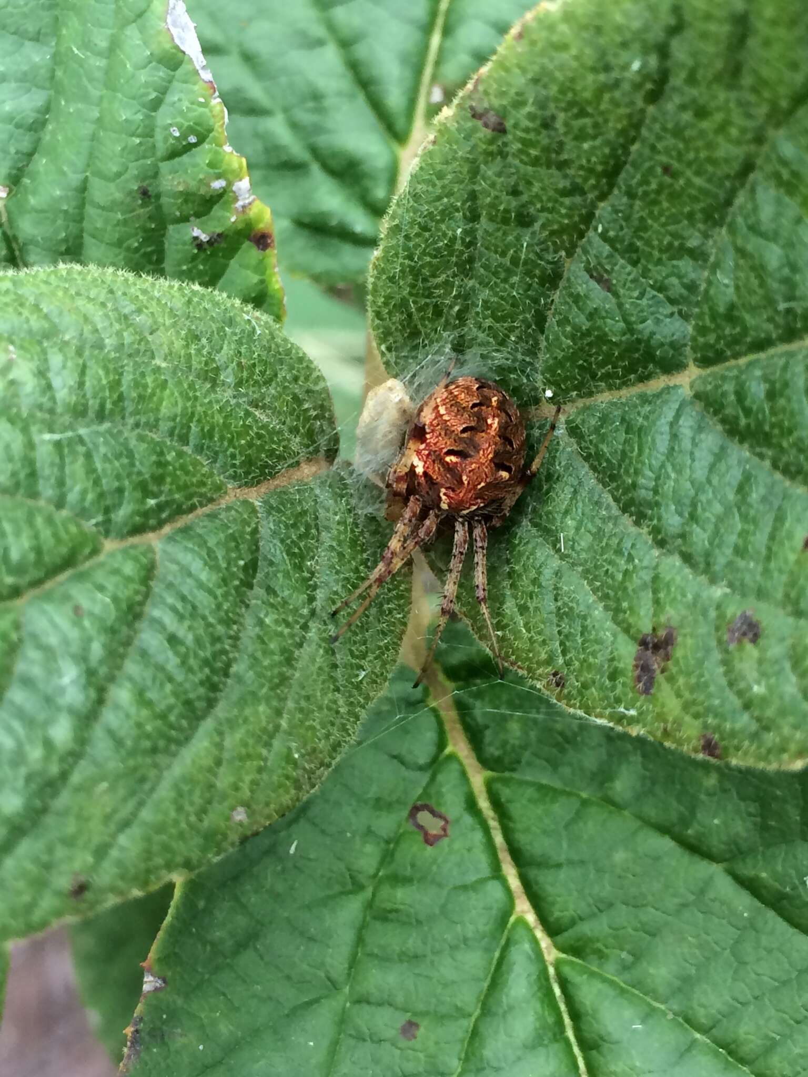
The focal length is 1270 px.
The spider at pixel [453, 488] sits 0.074 meters from the camera.
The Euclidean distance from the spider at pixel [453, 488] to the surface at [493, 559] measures 0.006 meters.
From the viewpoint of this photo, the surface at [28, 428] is 0.054 meters away.
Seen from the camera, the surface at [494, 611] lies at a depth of 0.068 meters.
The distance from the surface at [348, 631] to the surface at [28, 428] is 0.019 meters.
